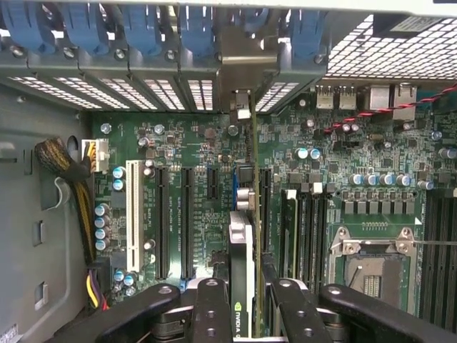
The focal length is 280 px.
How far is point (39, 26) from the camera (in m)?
0.10
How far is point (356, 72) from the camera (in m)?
0.18
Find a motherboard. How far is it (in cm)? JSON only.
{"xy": [346, 189], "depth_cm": 23.3}
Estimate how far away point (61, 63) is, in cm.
11.3
